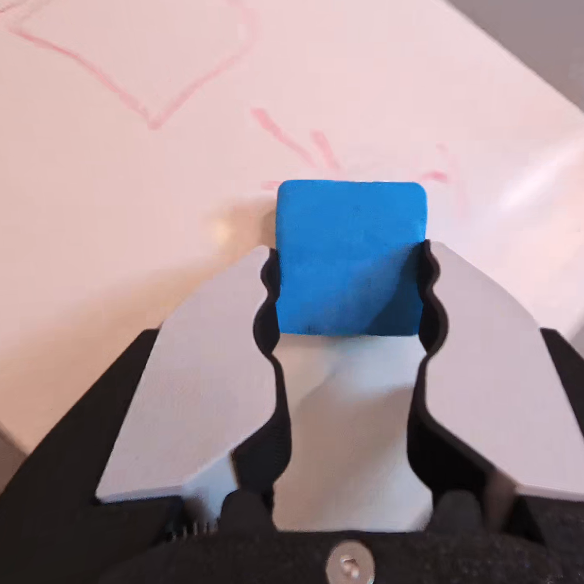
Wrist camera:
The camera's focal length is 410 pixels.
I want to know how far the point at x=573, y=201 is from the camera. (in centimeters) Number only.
14.1
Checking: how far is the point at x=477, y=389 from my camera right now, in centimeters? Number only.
7.4
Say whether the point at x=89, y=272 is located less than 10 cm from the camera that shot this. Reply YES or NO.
NO
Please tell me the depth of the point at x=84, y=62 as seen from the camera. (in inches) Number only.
6.7
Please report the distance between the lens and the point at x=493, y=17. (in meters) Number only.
0.148
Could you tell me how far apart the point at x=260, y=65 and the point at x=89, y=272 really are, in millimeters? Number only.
102
